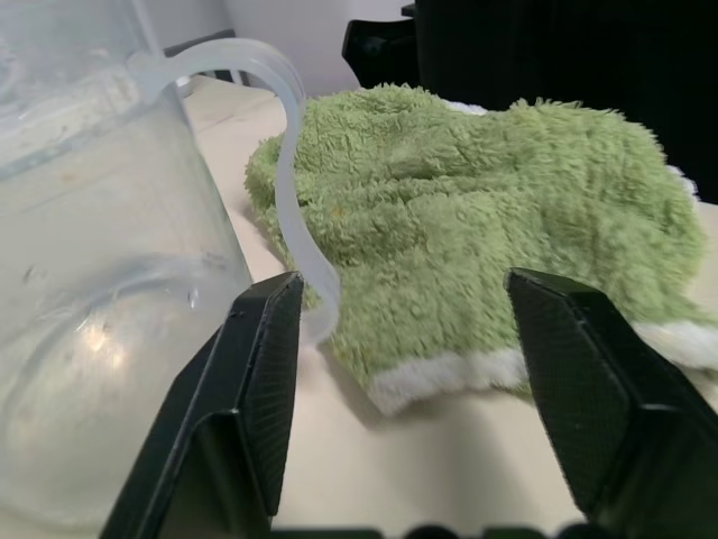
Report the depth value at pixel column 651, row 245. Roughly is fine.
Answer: approx. 128 millimetres
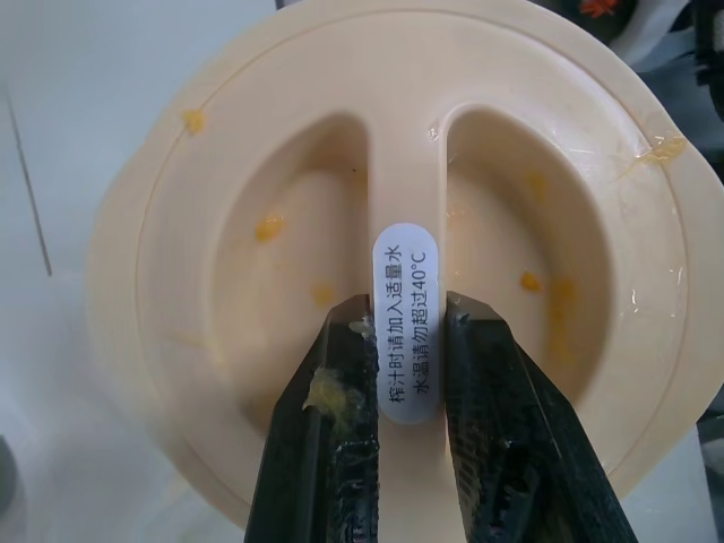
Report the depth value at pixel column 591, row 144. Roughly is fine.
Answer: approx. 99 millimetres
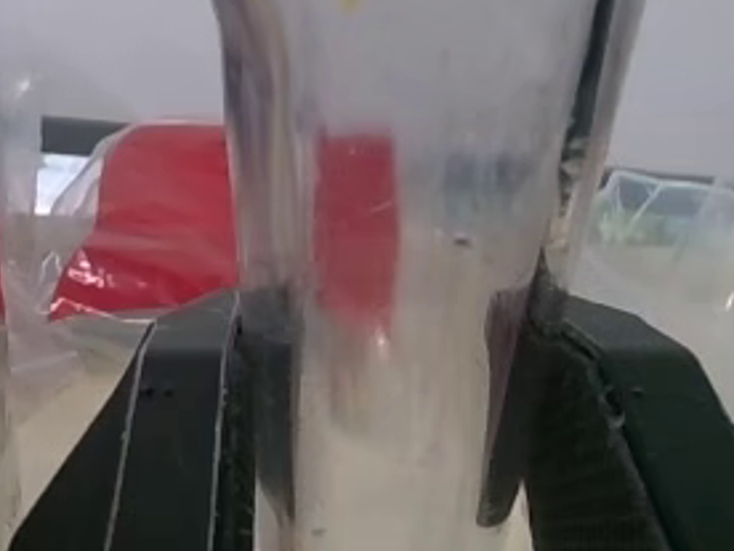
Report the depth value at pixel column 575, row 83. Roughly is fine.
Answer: approx. 78 millimetres
